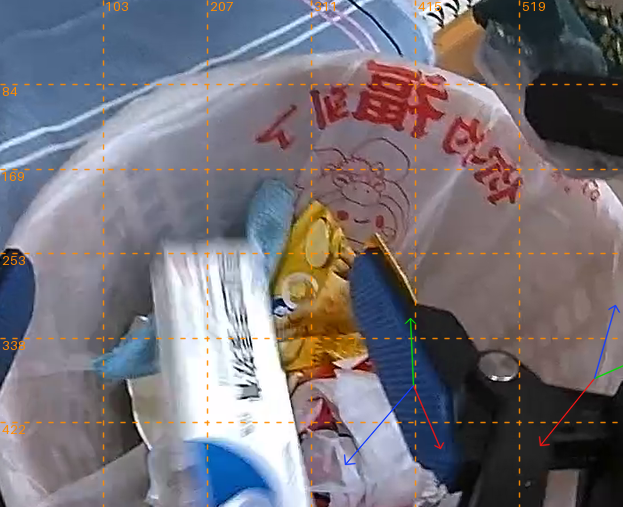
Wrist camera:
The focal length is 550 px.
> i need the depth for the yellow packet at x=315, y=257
344 mm
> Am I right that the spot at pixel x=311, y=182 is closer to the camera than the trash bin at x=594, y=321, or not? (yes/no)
no
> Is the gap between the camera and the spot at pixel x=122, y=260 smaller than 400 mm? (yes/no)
yes
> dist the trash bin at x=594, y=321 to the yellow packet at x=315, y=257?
174 mm
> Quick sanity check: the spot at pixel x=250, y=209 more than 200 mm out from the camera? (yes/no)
yes
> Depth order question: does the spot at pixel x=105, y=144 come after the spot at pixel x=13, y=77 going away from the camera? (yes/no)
no
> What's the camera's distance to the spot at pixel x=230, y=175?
286 mm
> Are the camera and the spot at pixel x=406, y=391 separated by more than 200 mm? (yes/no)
no
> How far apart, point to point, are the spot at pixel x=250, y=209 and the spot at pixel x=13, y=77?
173 mm
